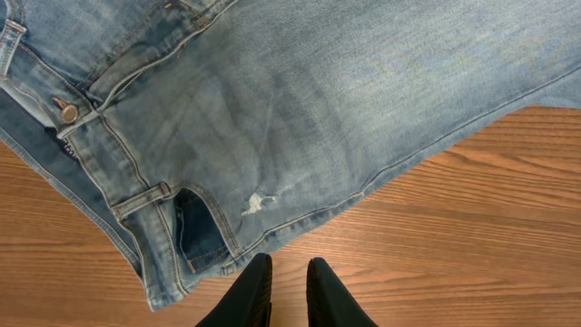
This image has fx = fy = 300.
how far is the hand from the jeans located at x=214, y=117 at the finger tips Answer: 20.9 centimeters
